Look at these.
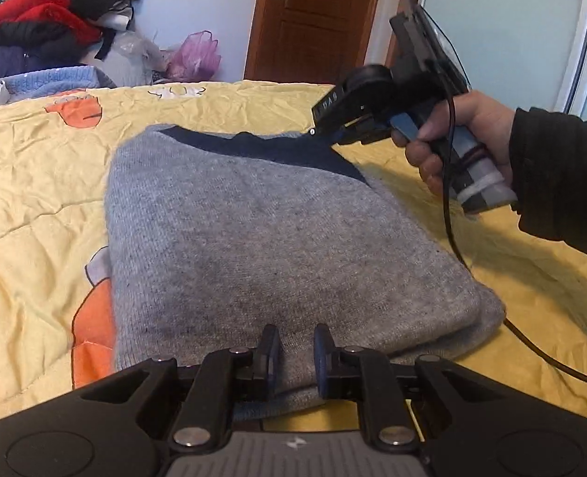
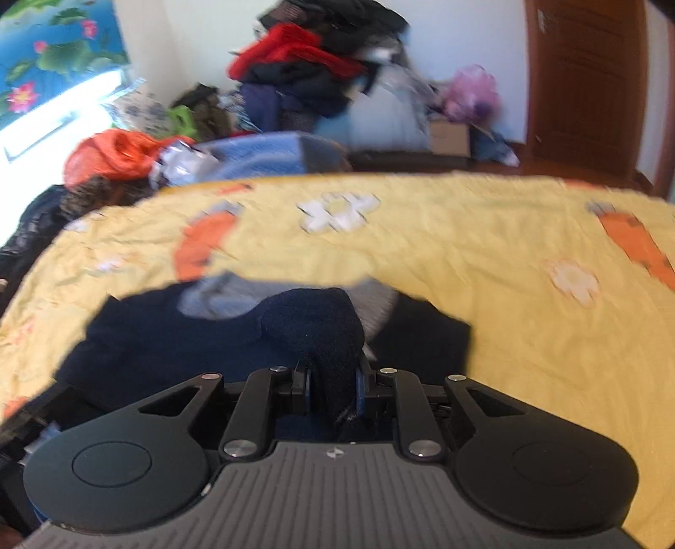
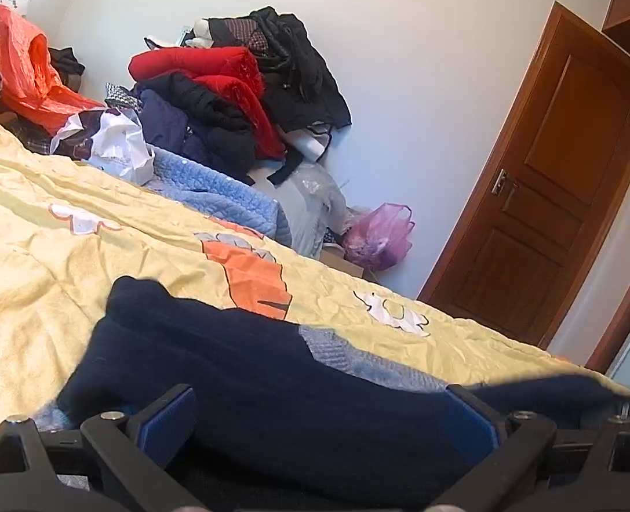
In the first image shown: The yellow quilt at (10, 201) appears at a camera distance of 21.7 centimeters.
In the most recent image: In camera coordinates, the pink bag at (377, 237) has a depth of 194.0 centimeters.
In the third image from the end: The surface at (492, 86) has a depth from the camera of 93.5 centimeters.
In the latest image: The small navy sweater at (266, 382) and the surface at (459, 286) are 219.2 centimeters apart.
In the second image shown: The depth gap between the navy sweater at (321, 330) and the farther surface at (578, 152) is 127.3 centimeters.
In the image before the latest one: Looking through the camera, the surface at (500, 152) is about 149.1 centimeters away.
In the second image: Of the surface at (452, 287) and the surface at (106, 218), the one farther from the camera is the surface at (106, 218).
